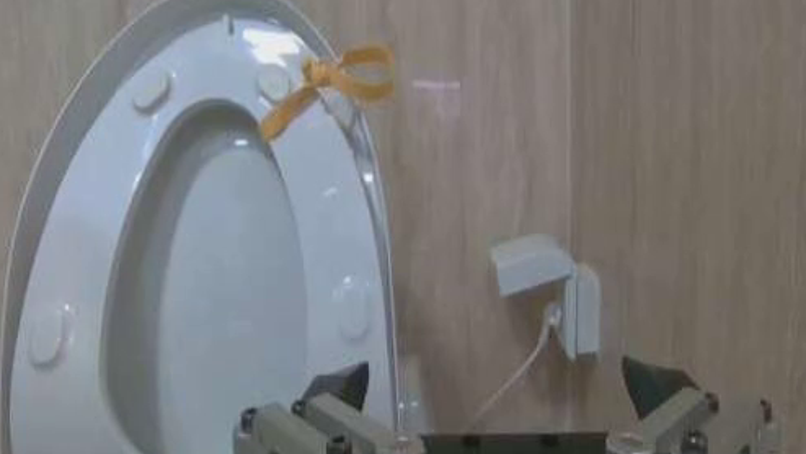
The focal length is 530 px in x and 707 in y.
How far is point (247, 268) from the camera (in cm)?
59.7
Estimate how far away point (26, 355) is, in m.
0.51
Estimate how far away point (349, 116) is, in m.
0.57
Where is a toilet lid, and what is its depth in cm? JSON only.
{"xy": [199, 265], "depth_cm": 59.4}
